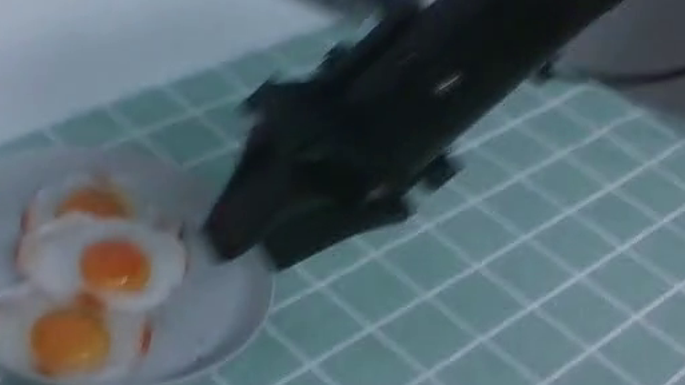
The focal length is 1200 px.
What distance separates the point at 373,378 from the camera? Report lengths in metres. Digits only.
0.626
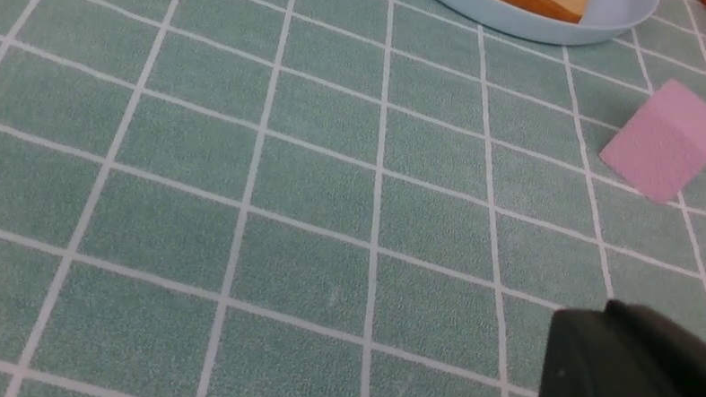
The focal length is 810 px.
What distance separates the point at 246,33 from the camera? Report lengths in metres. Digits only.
0.337
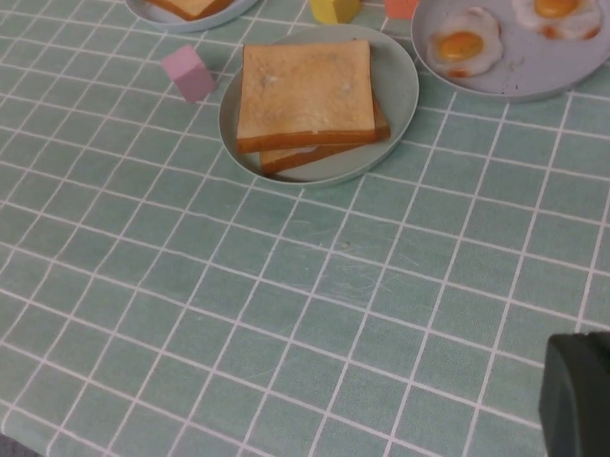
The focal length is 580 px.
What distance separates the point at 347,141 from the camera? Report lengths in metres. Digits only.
0.478
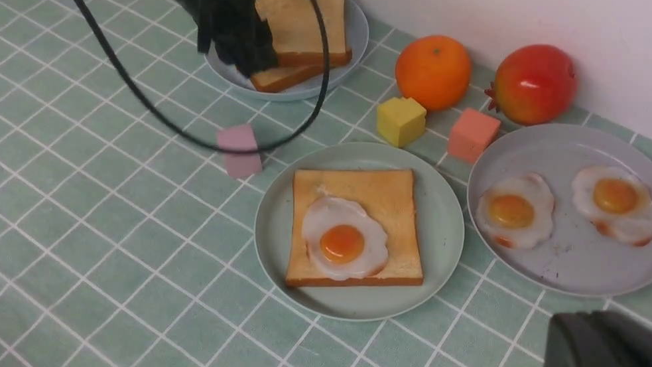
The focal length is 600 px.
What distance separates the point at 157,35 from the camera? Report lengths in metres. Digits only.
0.728
